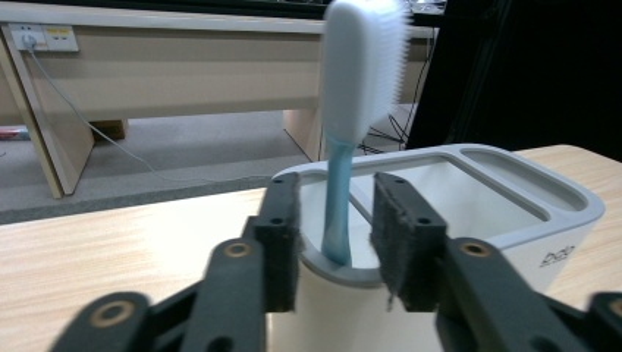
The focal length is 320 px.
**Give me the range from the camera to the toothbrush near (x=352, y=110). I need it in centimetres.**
Roughly 7.8 cm

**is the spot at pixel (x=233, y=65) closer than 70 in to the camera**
Yes

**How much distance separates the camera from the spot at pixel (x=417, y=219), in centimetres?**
Roughly 7.2 cm

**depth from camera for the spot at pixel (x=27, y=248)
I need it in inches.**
Roughly 9.6 in

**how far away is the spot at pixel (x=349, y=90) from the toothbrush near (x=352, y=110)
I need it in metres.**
Roughly 0.005 m

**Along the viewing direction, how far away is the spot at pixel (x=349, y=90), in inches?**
Roughly 3.0 in

